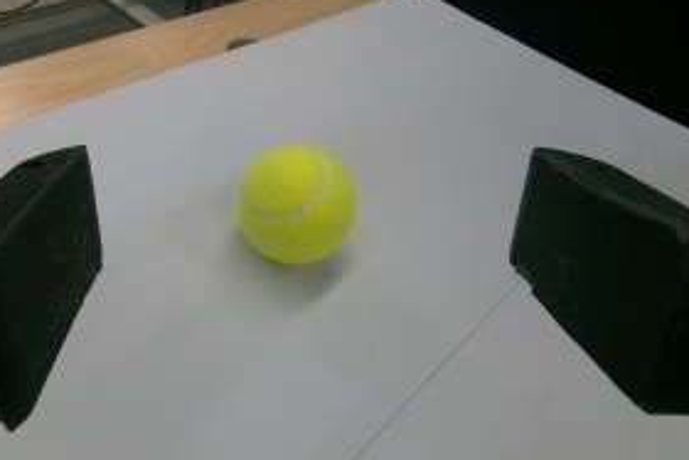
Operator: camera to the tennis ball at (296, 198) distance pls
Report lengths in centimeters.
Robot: 26.9
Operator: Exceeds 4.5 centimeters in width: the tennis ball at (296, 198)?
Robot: Yep
